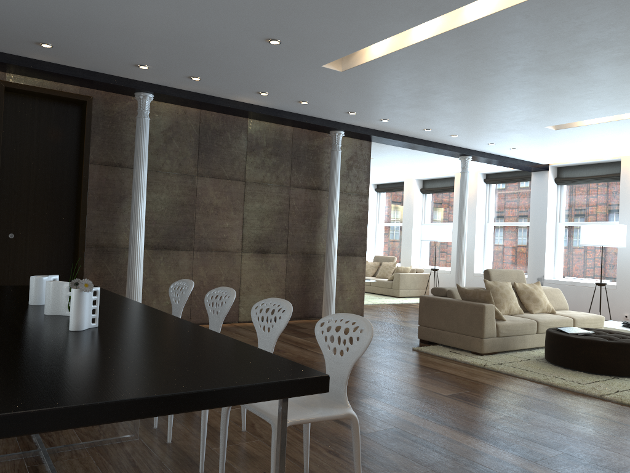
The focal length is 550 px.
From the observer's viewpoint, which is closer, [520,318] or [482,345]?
[482,345]

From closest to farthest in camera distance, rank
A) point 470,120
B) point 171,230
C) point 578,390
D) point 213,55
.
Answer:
point 578,390 → point 213,55 → point 171,230 → point 470,120

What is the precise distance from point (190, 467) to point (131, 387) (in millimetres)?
1424

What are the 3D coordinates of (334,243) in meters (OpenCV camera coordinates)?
(0.30, 0.11, 8.27)

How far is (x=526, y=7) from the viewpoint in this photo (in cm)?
405

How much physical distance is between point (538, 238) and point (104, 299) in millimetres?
9760

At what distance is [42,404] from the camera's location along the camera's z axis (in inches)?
53.9

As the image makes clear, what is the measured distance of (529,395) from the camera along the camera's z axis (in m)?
4.51

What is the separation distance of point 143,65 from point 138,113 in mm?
914

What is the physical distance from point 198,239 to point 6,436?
6135 mm

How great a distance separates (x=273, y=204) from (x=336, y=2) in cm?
416

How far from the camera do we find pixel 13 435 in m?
1.30

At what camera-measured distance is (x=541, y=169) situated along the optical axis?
36.4 feet

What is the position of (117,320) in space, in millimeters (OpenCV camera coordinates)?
(-1005, 427, 2772)

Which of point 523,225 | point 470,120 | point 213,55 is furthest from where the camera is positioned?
point 523,225

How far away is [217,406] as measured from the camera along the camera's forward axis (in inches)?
62.9

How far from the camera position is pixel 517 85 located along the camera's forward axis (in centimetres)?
597

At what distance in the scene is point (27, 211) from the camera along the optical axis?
640cm

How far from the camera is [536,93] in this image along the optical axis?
6207 millimetres

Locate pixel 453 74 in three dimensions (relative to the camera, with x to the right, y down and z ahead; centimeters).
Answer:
(144, -169, 567)

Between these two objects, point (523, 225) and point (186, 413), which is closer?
point (186, 413)

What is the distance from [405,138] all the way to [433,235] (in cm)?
377
